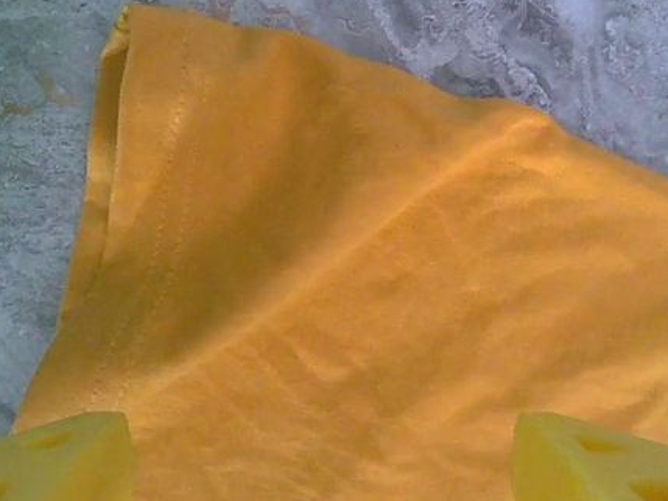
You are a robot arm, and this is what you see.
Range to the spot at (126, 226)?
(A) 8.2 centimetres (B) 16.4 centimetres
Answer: (B) 16.4 centimetres
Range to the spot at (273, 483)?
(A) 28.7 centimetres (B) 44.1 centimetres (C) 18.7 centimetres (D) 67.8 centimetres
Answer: (C) 18.7 centimetres
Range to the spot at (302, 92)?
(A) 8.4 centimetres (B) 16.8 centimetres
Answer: (B) 16.8 centimetres
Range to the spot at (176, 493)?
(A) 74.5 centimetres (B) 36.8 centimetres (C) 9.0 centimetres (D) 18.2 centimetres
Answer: (D) 18.2 centimetres
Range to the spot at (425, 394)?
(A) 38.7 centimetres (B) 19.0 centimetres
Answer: (B) 19.0 centimetres
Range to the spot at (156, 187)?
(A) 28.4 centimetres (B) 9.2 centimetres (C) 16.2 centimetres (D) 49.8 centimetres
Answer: (C) 16.2 centimetres
